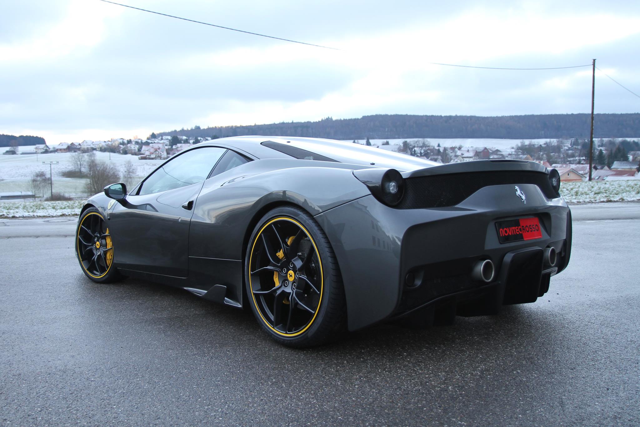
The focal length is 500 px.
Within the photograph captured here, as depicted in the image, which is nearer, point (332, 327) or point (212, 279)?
point (332, 327)

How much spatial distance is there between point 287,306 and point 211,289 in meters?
0.59

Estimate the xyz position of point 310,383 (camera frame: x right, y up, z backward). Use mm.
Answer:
(-43, -746, -2178)

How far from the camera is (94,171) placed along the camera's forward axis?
63.0 m

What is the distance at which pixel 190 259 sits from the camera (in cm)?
321

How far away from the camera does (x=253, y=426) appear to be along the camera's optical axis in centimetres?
182

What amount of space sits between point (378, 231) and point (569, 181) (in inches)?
1471

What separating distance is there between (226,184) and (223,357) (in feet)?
3.56

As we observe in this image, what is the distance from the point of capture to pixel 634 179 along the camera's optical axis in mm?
38781

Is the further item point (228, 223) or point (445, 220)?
point (228, 223)

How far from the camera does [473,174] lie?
8.11 ft

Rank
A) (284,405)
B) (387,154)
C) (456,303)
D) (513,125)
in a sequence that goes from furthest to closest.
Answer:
(513,125), (387,154), (456,303), (284,405)

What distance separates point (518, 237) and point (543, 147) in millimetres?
34415

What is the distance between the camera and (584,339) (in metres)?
2.70

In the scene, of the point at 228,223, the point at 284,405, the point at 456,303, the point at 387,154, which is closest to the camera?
the point at 284,405

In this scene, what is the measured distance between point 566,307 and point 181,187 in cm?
278

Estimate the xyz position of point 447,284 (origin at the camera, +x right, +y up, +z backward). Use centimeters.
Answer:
(60, -33, -234)

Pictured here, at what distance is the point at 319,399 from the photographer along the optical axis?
2.03 meters

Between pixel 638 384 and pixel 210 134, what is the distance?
4431 mm

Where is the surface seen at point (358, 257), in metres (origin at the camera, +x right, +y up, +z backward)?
(0.18, -0.20, -2.28)

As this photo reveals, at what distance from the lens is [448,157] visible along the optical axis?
423 centimetres

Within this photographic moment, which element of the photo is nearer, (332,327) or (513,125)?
(332,327)

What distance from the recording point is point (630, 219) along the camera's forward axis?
30.8 feet
